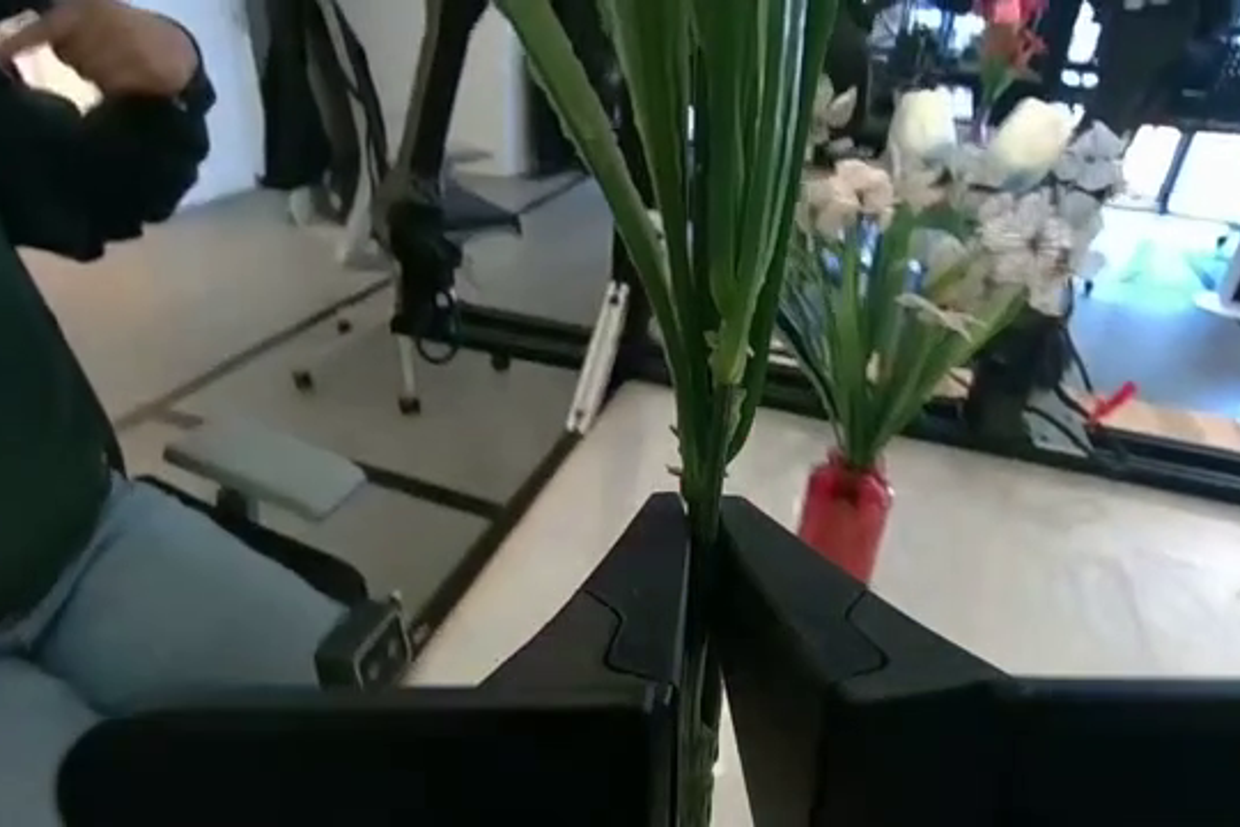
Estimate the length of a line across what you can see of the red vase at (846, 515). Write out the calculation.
Real span: about 5.1 cm
Edges: (801, 503), (885, 527)
Span in pixels = sqrt((885 - 801)^2 + (527 - 503)^2) = 87 px
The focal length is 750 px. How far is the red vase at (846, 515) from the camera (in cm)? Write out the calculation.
Distance from the camera = focal length * real span / span in pixels = 750 * 5.1 / 87 = 44.0 cm
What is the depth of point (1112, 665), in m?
0.48
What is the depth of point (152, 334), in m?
2.55
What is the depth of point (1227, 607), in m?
0.53
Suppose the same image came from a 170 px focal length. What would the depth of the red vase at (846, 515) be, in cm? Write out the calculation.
Distance from the camera = focal length * real span / span in pixels = 170 * 5.1 / 87 = 10.0 cm
